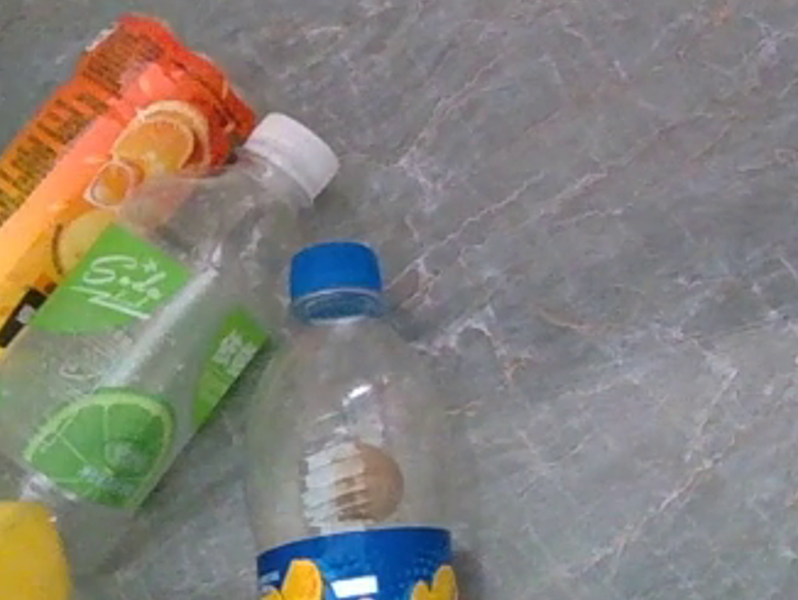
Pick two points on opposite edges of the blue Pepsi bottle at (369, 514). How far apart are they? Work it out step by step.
Physical size ≈ 5.9 cm
Endpoints: (249, 523), (452, 509)
Size in pixels = sqrt((452 - 249)^2 + (523 - 509)^2) = 203 px
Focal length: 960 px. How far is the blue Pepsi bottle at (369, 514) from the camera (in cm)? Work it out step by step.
Distance from the camera = focal length * physical size / size in pixels = 960 * 5.9 / 203 = 27.9 cm
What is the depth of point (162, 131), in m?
0.334
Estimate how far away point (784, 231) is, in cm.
35.0
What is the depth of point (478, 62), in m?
0.396
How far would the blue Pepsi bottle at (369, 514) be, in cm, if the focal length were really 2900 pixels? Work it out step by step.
Distance from the camera = focal length * physical size / size in pixels = 2900 * 5.9 / 203 = 84.3 cm
